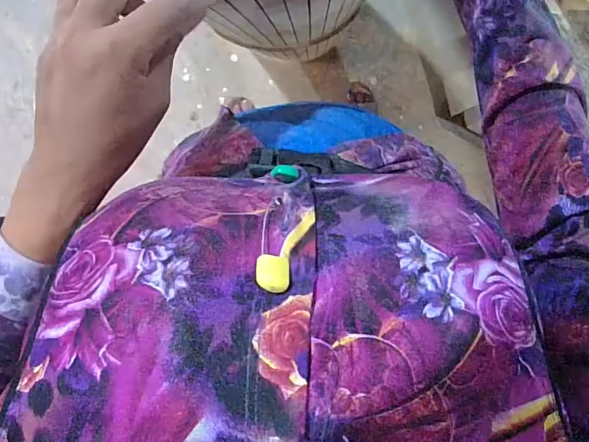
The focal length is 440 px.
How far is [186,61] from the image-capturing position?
1147 mm

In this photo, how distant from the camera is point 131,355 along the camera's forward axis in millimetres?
147

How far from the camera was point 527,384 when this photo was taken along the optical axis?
147 mm

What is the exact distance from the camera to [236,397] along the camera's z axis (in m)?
0.142

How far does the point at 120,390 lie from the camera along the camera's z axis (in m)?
0.140

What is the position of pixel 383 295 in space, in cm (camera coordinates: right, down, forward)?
(3.5, 2.7, 16.5)

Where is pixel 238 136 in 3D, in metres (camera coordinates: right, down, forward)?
(-0.037, -0.059, 0.303)

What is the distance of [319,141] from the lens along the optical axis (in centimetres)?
28.6

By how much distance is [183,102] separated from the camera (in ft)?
3.838

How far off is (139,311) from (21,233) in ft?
0.378

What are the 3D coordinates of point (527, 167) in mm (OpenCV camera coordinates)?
(136, -34, 228)

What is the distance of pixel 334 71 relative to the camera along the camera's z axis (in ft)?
3.716

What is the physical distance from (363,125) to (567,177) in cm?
15.3

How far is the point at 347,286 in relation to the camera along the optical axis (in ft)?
0.551

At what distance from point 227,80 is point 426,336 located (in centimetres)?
110.9
